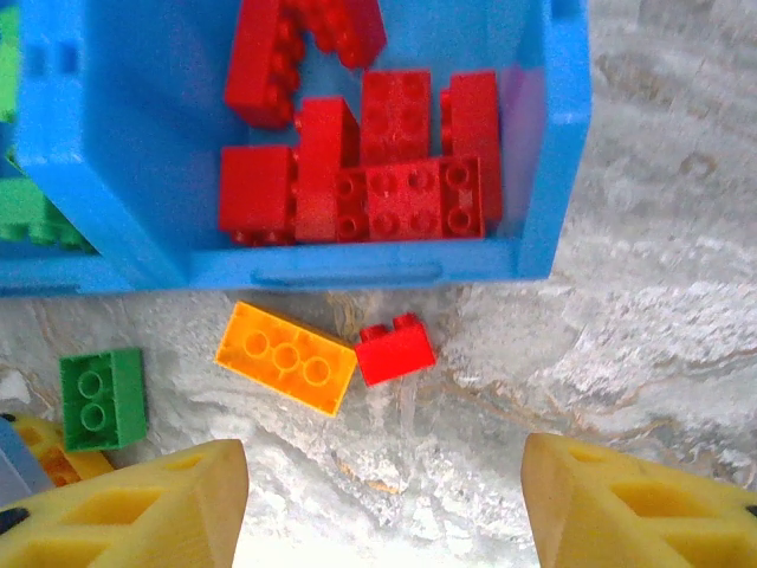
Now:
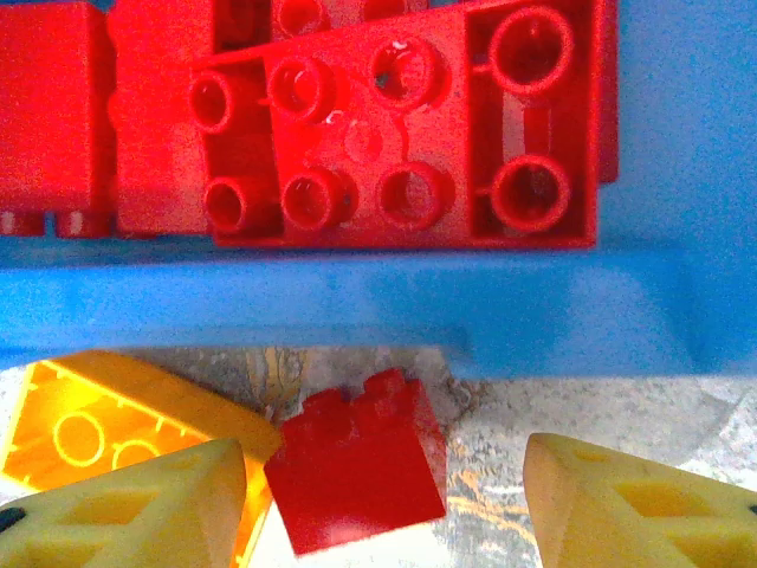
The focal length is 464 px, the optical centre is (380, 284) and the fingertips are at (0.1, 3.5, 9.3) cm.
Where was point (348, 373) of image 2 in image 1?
[386, 317]
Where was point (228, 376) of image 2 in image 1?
[325, 321]
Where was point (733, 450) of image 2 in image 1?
[581, 354]
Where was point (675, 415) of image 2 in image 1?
[553, 337]
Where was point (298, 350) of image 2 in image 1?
[364, 304]
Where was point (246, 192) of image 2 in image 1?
[356, 221]
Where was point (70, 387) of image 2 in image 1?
[254, 317]
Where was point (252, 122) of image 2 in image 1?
[359, 195]
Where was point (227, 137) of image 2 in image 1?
[347, 200]
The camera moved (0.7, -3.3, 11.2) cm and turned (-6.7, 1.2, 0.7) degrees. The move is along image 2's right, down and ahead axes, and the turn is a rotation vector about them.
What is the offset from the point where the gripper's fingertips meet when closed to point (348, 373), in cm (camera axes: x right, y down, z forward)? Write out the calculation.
In image 1: (386, 317)
Lens distortion: small
Corrected for the turn = (386, 317) rotated by (6.7, -1.2, -0.7) degrees = (376, 263)
Parallax in y = 263 − 373 = -110 px
Pixels from centre = 263 − 284 = -21 px
Depth = (focal length × move down − pixels from centre × move ahead) / parallax = (464 × (-3.3) − (-21) × 11.2) / (-110) = (-1531.2 − (-235.2)) / (-110) = -1296 / (-110) = 11.8 cm
Right of the camera = (x − centre x) × depth / focal length = (348 − 380) × 11.8 / 464 = -0.8 cm
Down from the camera = (y − centre y) × depth / focal length = (373 − 284) × 11.8 / 464 = 2.3 cm
From the fingertips = (right, down, depth) − fingertips = (-0.8, 2.3, 11.8) − (0.1, 3.5, 9.3) = (-0.9, -1.2, 2.5) cm
Between the fingers? no
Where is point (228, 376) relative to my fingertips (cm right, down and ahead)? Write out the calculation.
In image 1: (325, 321)
Lens distortion: small
Corrected for the turn = (325, 321) rotated by (6.7, -1.2, -0.7) degrees = (315, 267)
Parallax in y = 267 − 376 = -109 px
Pixels from centre = 267 − 284 = -17 px
Depth = (focal length × move down − pixels from centre × move ahead) / parallax = (464 × (-3.3) − (-17) × 11.2) / (-109) = (-1531.2 − (-190.4)) / (-109) = -1340.8 / (-109) = 12.3 cm
Right of the camera = (x − centre x) × depth / focal length = (228 − 380) × 12.3 / 464 = -4.0 cm
Down from the camera = (y − centre y) × depth / focal length = (376 − 284) × 12.3 / 464 = 2.4 cm
From the fingertips = (right, down, depth) − fingertips = (-4.0, 2.4, 12.3) − (0.1, 3.5, 9.3) = (-4.1, -1.1, 3.0) cm
Between the fingers? no
